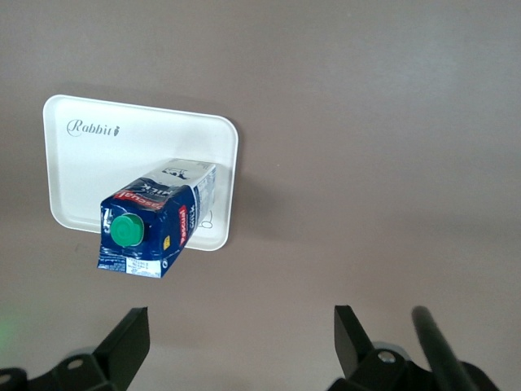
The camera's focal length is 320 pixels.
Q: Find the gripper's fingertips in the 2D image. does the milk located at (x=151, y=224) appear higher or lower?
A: Higher.
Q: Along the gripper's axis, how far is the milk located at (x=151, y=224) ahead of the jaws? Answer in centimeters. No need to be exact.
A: 15 centimeters.
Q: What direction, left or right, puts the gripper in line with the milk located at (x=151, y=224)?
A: Left.
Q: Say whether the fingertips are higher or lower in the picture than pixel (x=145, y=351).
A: Higher.
